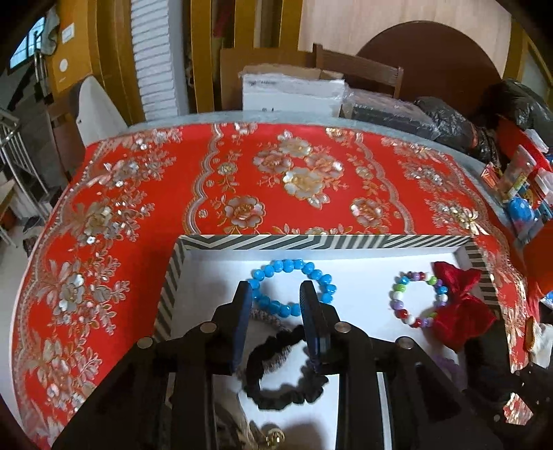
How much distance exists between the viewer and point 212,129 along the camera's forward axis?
0.33 meters

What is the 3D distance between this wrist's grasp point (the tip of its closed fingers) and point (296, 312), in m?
0.04

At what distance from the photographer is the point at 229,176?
0.876ft

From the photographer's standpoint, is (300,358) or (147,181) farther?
(147,181)

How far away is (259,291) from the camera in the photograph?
172 millimetres

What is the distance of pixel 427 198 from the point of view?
27.9 centimetres

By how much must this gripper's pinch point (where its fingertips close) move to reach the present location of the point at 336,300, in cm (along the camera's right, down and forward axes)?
(5.1, 2.3, 4.1)

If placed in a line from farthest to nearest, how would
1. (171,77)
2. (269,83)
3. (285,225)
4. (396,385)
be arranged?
(171,77) → (269,83) → (285,225) → (396,385)

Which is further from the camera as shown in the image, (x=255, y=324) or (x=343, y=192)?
(x=343, y=192)

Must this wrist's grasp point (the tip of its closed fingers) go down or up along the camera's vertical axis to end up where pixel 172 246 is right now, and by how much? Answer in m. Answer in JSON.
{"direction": "up", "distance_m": 0.021}

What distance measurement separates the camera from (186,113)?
88.7 cm

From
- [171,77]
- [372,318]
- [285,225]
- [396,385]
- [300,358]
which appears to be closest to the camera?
[396,385]

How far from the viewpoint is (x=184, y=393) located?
0.146 ft

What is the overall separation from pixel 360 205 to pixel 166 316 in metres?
0.24

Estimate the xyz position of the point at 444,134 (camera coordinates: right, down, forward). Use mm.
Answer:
(602, -351, 522)

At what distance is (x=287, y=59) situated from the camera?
0.60 meters

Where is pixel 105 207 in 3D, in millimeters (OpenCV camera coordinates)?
(-237, -35, 223)

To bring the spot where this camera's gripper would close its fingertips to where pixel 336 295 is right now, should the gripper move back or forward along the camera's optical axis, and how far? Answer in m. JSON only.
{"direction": "forward", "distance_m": 0.044}

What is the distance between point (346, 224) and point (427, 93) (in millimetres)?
1077

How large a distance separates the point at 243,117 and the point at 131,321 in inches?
15.36

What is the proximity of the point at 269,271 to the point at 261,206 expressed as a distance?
0.09m

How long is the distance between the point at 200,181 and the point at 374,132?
385 mm

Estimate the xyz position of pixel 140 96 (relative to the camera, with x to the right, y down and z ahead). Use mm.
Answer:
(-633, -632, 680)

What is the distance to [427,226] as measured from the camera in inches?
9.47

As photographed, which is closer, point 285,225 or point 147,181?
point 285,225

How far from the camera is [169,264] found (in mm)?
142

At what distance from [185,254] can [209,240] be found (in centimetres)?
2.6
